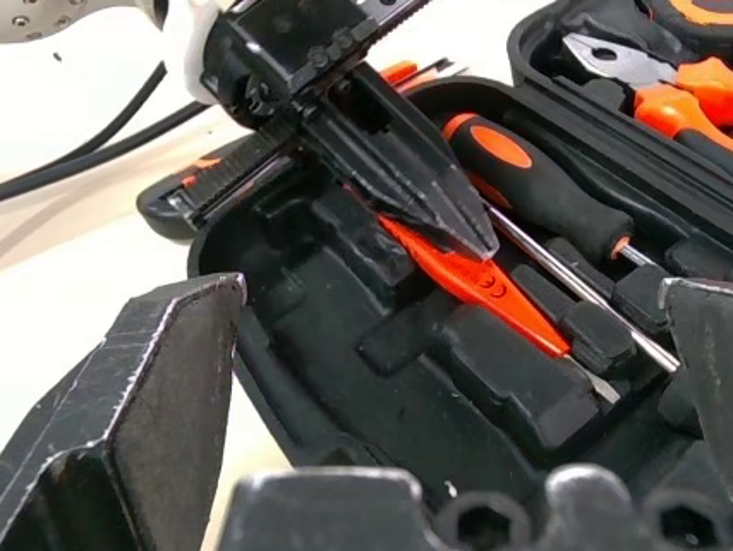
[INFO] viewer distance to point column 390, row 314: 22.8 cm
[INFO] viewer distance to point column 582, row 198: 22.2 cm
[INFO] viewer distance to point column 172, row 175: 28.5 cm
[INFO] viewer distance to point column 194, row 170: 28.4 cm
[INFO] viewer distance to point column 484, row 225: 21.6 cm
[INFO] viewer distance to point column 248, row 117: 22.8 cm
